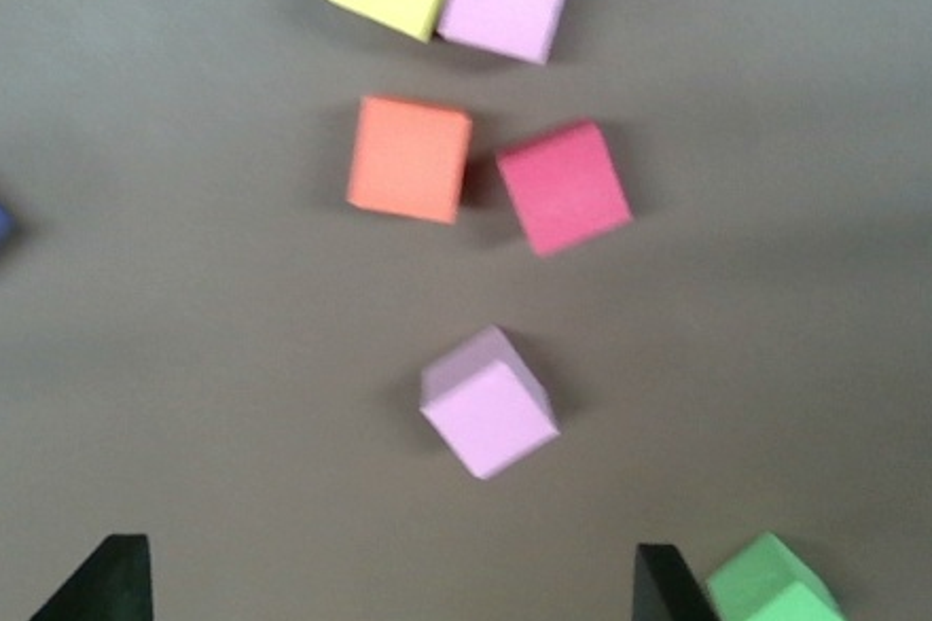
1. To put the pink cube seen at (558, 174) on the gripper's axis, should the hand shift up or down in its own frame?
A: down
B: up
B
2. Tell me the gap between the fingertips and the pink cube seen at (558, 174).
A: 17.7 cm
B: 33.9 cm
B
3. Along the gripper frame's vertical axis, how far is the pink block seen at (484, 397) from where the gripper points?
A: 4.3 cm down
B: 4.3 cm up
A
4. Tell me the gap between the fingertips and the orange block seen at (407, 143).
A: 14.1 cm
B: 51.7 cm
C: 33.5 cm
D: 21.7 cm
C
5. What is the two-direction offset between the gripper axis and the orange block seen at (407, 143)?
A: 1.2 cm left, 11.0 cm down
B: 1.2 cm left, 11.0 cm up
B
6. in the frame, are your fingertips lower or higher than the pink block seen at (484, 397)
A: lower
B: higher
A
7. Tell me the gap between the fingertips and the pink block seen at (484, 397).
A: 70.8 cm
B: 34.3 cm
B
